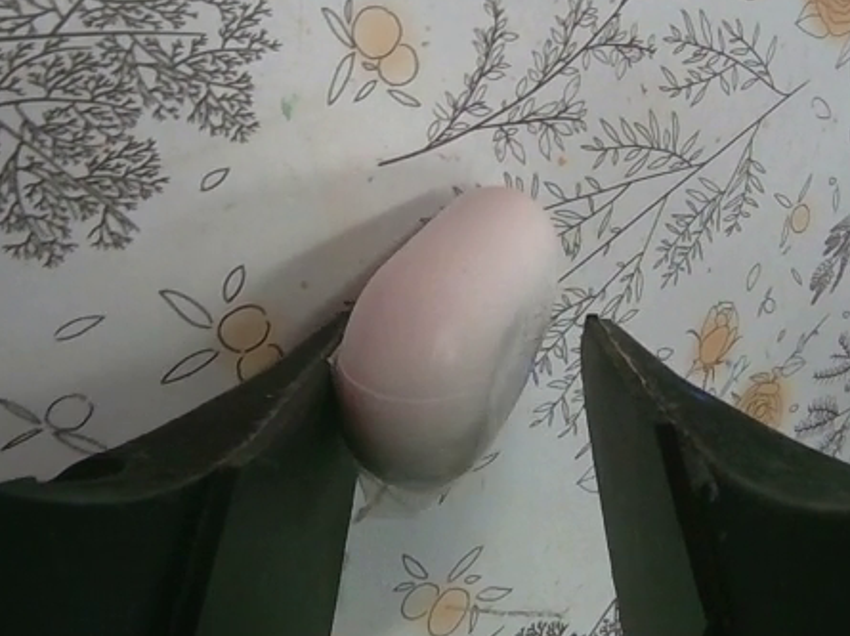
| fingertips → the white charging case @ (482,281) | 3 cm. |
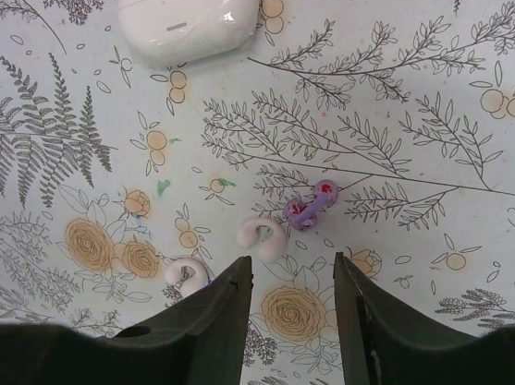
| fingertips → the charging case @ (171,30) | 11 cm. |
